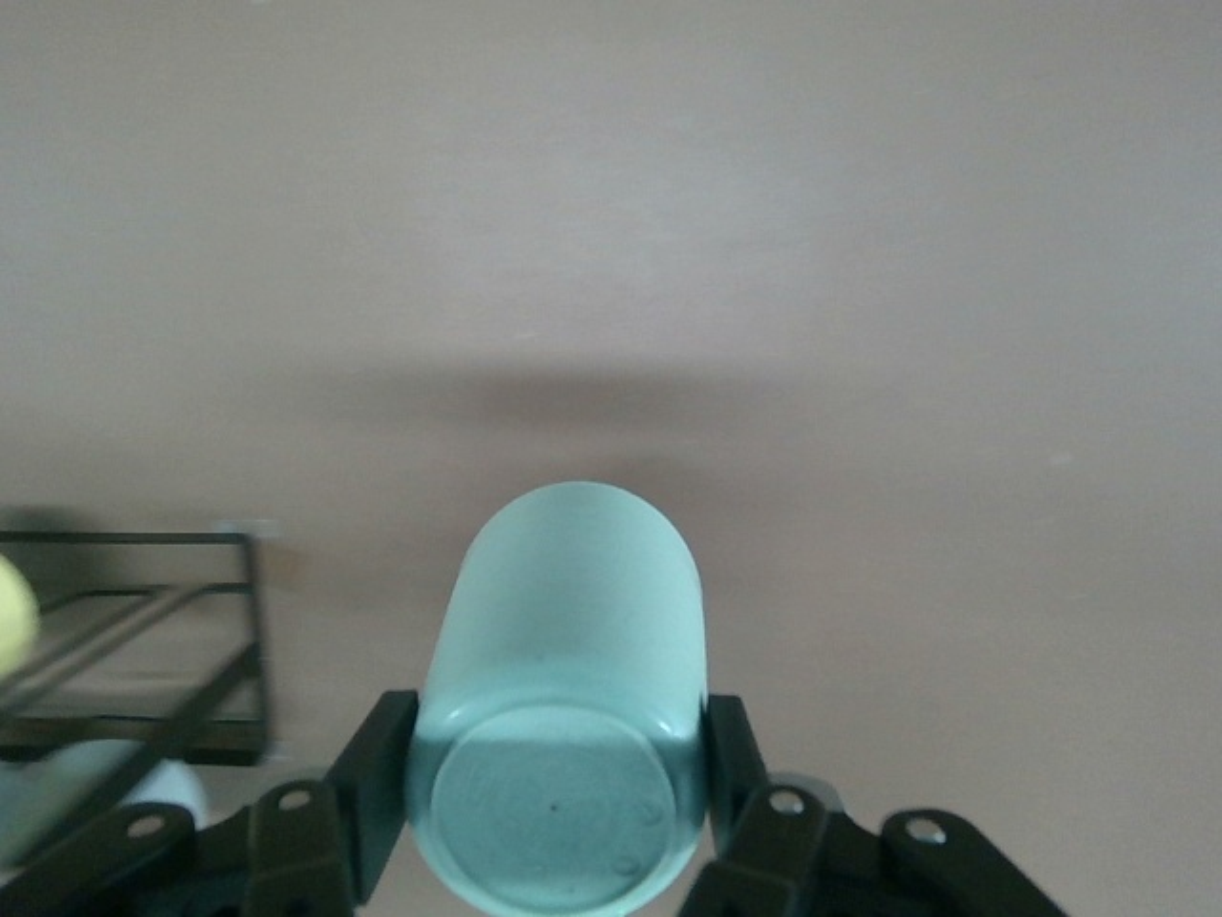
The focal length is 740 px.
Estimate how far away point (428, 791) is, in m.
0.134
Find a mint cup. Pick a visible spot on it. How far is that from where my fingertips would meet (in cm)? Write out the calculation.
Where the fingertips would meet: pixel (567, 730), depth ≈ 16.4 cm
Mint cup: pixel (558, 753), depth ≈ 13.0 cm
Forward = object depth - fingertip depth = 13.0 - 16.4 = -3.4 cm
Right of the fingertips ≈ 0.1 cm
Down from the fingertips ≈ -0.8 cm
Total distance = √(forward² + right² + down²) = √((-3.4)² + 0.1² + (-0.8)²) = 3.5 cm
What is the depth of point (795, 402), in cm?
37.7
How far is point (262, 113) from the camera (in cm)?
34.2
